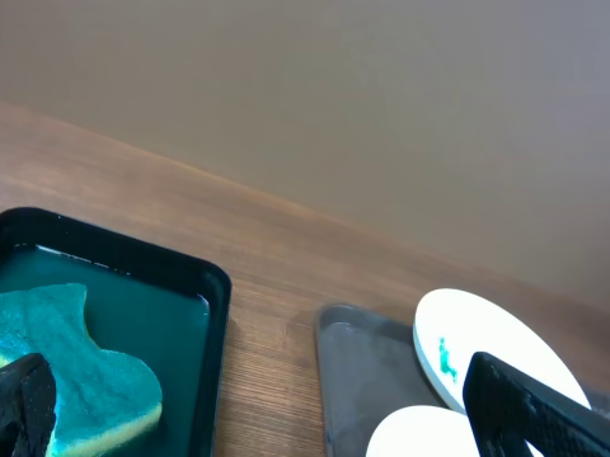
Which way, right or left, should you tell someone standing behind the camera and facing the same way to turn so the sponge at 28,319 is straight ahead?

Left.

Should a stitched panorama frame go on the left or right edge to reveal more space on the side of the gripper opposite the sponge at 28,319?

Right.

